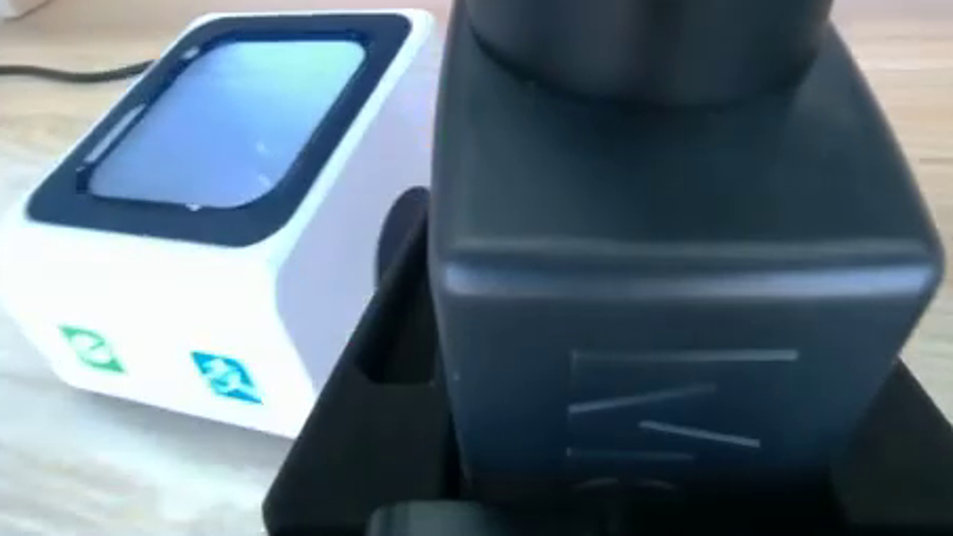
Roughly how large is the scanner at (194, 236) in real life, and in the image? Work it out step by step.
True size ≈ 12.1 cm
Endpoints: (116, 396), (304, 13)
Size in the image = √((304 - 116)² + (396 - 13)²) = 427 px
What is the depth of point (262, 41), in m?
0.21
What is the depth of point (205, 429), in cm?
18.1
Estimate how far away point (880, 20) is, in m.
0.32
